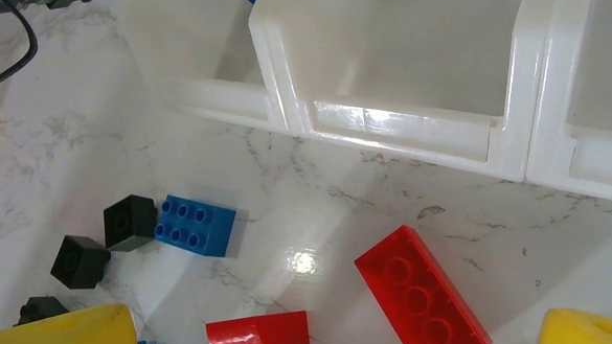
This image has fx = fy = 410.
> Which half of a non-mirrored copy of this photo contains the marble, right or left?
Left.
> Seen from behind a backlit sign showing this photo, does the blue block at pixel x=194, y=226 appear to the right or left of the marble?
Left.
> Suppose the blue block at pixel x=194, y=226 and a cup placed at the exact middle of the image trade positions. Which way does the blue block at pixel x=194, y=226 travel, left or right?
Right.
